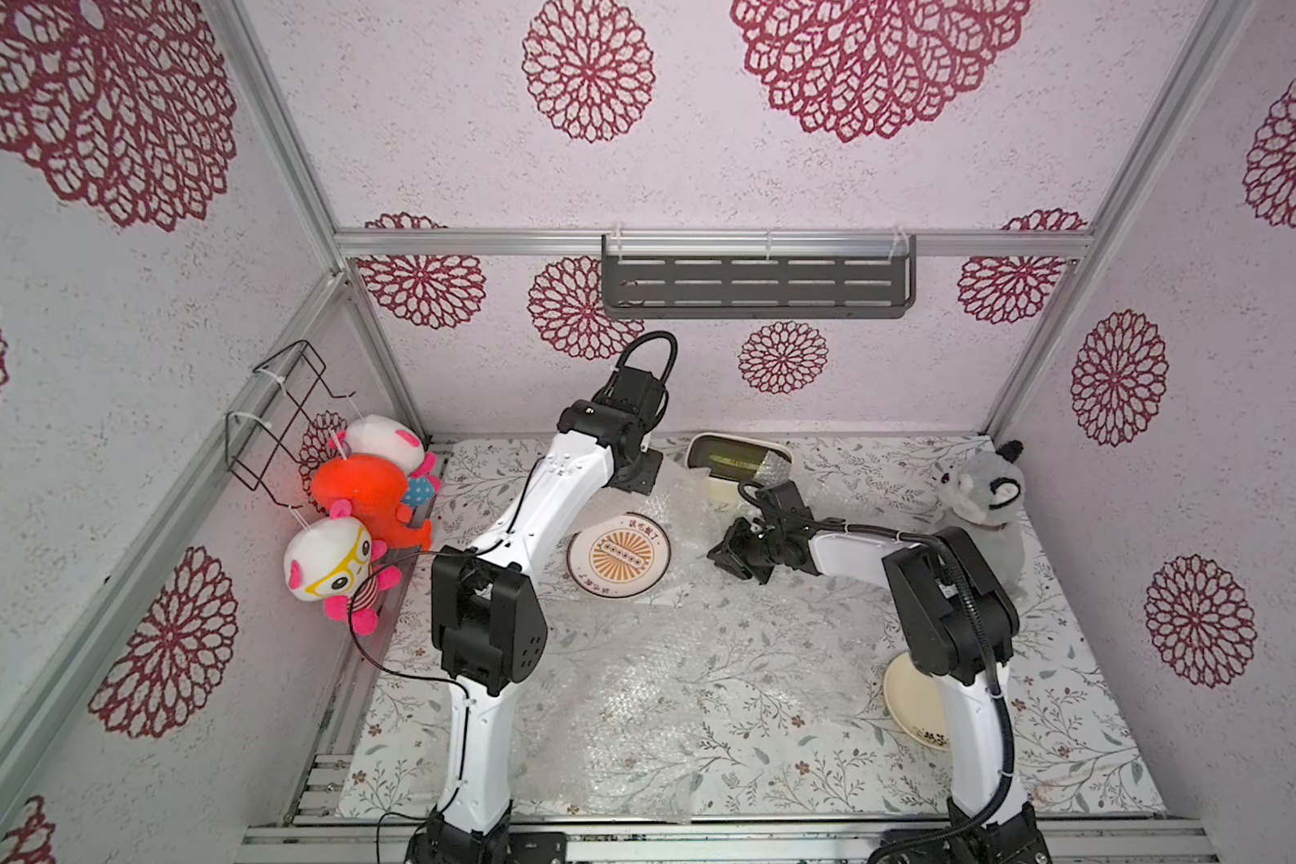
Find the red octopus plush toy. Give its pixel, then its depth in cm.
(345, 477), 90.8 cm
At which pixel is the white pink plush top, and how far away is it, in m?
(375, 434), 0.959 m
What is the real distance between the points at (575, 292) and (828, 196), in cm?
43.7
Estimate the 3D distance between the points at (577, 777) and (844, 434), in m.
0.824
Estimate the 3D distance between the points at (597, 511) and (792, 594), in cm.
38.2
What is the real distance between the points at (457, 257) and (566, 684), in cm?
70.3
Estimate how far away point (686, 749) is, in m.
0.845
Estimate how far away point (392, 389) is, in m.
1.152
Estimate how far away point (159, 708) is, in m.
0.654
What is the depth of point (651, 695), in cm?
89.2
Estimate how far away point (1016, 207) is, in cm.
93.2
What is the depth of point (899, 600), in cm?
61.4
